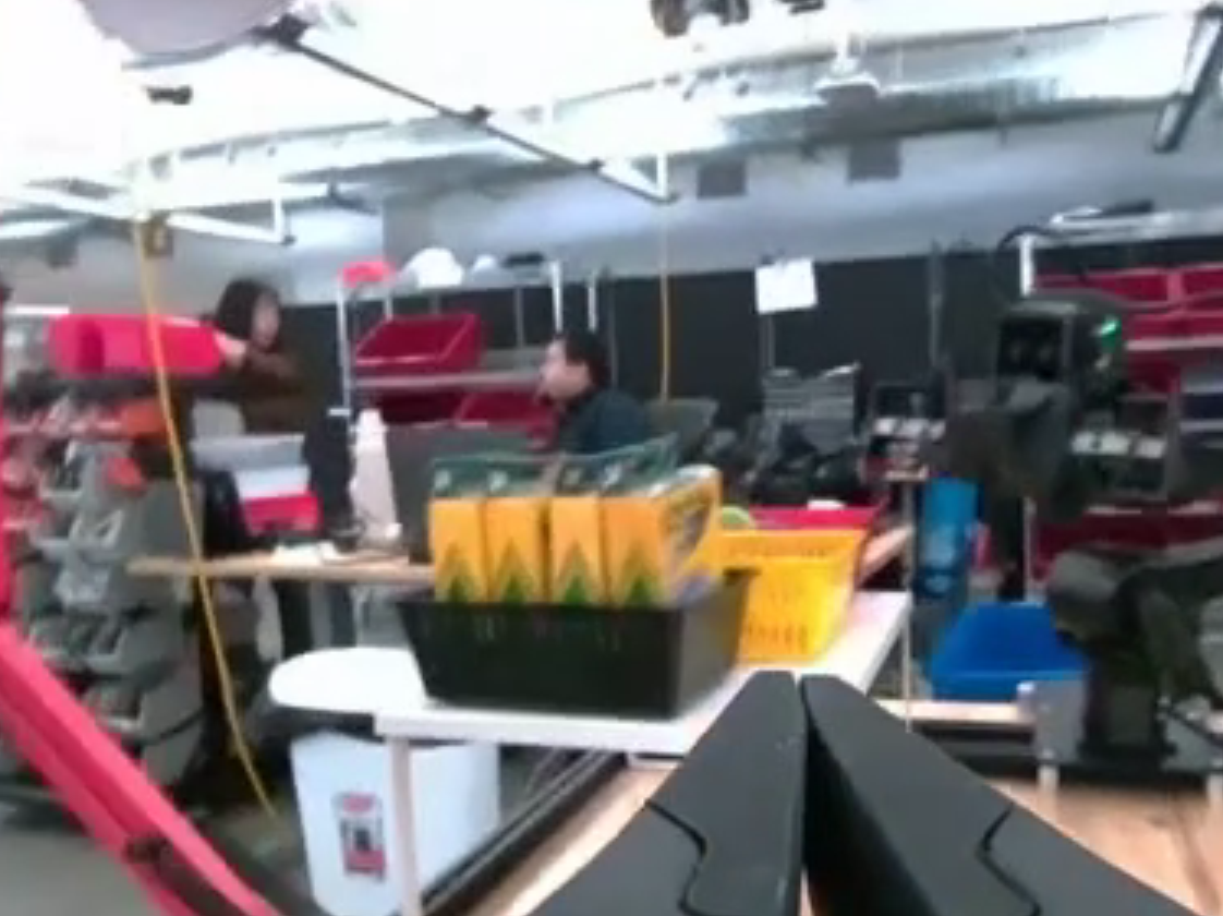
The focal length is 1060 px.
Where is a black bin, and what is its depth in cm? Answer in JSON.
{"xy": [547, 655], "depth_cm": 47.3}
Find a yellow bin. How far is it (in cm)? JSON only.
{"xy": [802, 564], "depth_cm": 54.5}
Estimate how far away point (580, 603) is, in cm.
46.4
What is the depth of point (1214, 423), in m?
3.82
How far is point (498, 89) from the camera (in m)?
4.72
